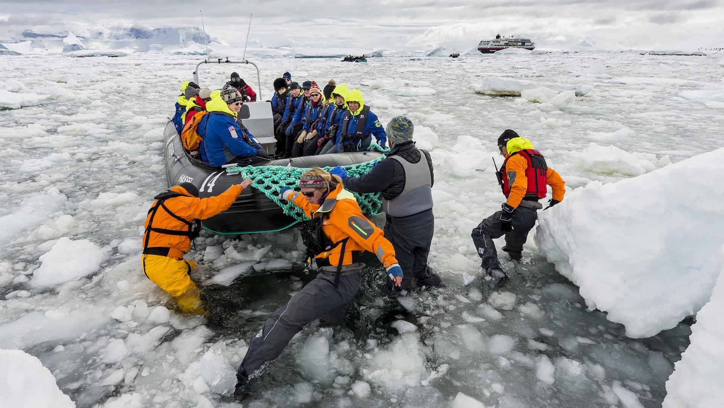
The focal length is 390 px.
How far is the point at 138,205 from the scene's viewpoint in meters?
5.05

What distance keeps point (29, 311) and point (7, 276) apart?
75cm

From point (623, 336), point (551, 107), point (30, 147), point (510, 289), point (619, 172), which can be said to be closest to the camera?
point (623, 336)

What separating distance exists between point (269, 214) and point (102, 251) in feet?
5.84

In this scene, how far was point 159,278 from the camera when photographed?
9.96 ft

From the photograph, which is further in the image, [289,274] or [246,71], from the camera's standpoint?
[246,71]

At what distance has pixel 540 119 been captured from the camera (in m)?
9.88

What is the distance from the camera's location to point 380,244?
2465mm

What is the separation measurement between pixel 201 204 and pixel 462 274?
2321 mm

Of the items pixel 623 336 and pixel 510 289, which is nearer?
pixel 623 336

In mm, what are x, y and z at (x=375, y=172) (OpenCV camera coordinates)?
(94, -231, 2838)

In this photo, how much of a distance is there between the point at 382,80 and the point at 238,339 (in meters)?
16.4

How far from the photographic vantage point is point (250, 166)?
12.5 ft

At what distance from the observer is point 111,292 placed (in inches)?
131

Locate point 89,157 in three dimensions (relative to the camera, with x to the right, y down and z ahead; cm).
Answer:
(-491, -84, 707)

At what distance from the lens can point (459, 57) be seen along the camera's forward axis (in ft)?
194

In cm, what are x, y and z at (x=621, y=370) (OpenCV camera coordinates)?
(167, 107, 252)

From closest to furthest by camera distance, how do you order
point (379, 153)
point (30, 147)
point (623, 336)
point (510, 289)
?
point (623, 336), point (510, 289), point (379, 153), point (30, 147)

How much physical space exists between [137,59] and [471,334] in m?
59.3

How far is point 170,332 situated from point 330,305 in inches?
50.3

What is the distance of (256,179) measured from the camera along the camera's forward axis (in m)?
3.62

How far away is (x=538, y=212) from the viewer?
4633mm
